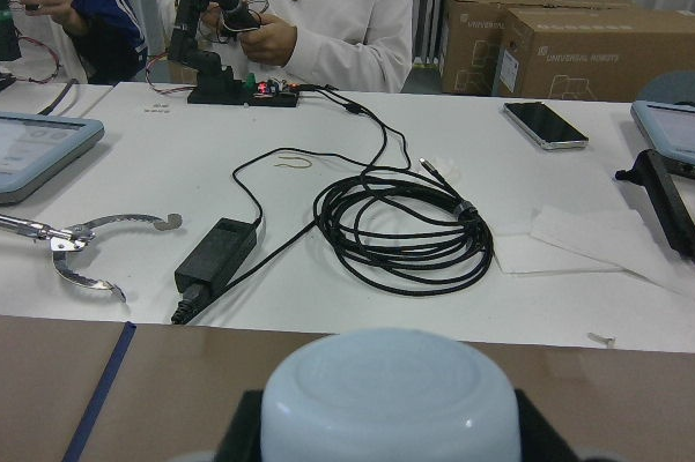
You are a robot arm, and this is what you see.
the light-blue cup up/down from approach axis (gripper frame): Up: 23 millimetres
